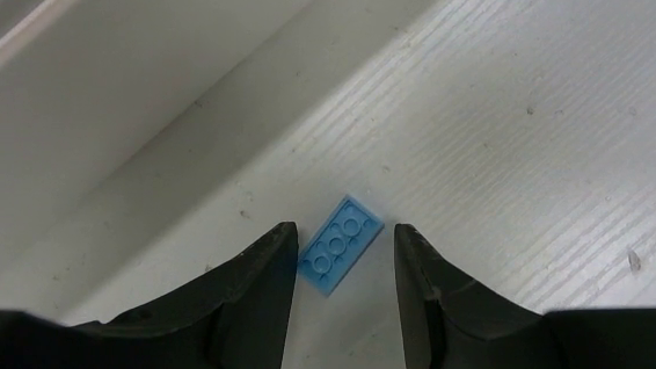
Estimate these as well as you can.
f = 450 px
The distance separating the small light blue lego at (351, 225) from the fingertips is 5 millimetres.
